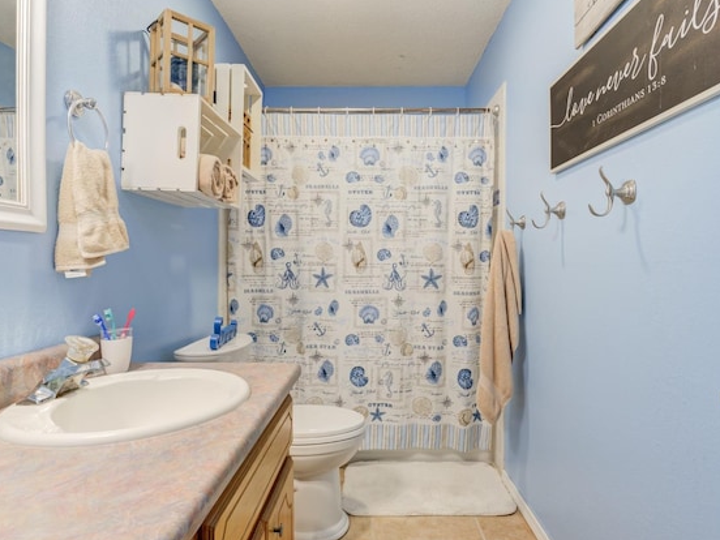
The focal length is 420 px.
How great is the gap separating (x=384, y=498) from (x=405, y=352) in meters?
0.70

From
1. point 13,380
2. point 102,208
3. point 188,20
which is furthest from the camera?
point 188,20

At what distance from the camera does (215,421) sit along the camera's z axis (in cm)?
76

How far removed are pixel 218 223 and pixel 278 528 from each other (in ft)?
5.11

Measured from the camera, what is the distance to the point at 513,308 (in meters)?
1.79

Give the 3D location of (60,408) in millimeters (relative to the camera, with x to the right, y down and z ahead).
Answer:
(-600, 279, 864)

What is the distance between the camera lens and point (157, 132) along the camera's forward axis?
4.37ft

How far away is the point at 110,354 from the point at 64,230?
335 mm

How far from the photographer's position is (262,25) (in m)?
2.30

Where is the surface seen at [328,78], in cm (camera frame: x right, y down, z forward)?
(-22, -134, 297)

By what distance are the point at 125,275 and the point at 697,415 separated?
156 centimetres

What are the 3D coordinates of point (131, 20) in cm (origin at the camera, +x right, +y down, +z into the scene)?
(-73, -80, 137)

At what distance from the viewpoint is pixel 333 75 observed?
114 inches

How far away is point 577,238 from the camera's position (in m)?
1.38

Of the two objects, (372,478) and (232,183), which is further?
(372,478)

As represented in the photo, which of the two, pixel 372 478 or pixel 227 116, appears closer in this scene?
pixel 227 116

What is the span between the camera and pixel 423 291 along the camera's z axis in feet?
7.37

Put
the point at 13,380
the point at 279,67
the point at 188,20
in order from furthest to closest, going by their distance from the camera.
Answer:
the point at 279,67
the point at 188,20
the point at 13,380

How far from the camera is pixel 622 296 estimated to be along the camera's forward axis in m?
1.12

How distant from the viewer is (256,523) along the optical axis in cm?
87

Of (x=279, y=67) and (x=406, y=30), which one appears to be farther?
(x=279, y=67)

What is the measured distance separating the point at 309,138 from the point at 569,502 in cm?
196

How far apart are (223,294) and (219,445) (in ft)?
5.50
